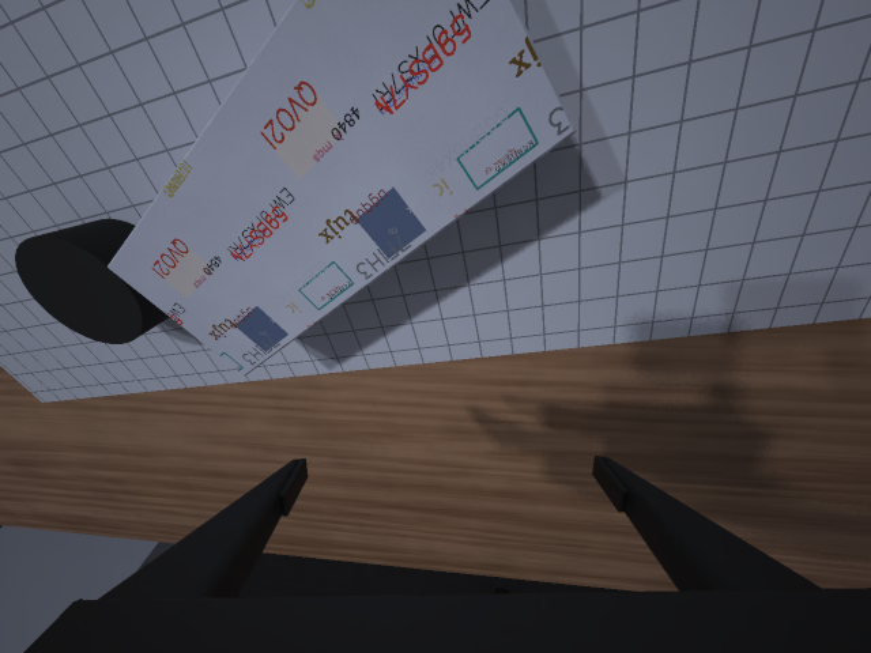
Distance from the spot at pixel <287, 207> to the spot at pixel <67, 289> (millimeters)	131
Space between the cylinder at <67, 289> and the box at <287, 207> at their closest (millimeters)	12
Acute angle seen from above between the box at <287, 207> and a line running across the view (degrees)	38
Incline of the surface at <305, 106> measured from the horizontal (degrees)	0
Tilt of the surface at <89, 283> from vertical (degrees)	90
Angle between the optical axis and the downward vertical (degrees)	33
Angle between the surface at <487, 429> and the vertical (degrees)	90
